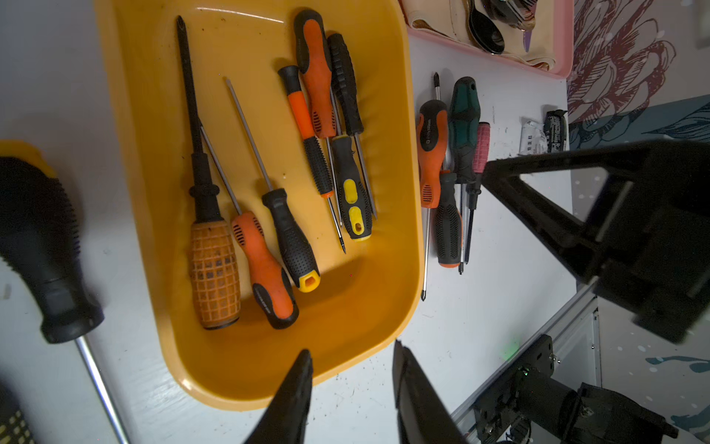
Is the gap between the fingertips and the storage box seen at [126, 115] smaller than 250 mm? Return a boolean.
true
